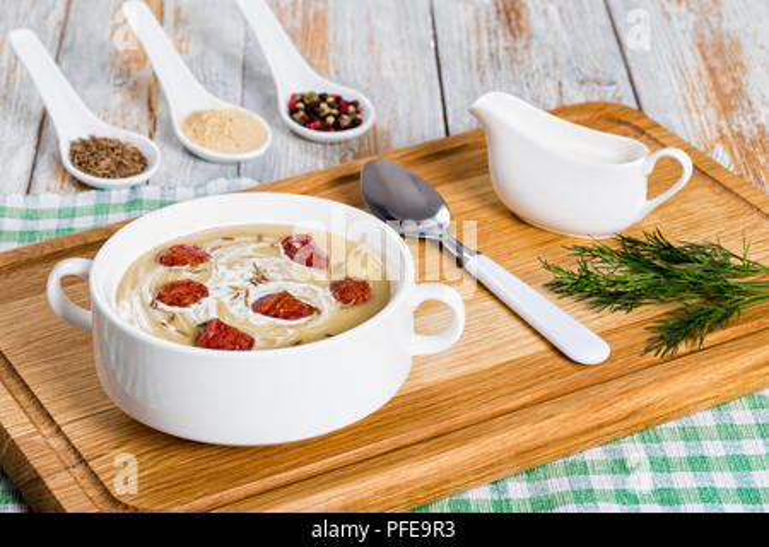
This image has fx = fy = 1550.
The white bowl rim — real length?
(A) 20.2 centimetres
(B) 11.0 centimetres
B
What's the real length of the spice in spoon at column 226, row 130, longest dimension?
(A) 4.4 centimetres
(B) 8.1 centimetres
A
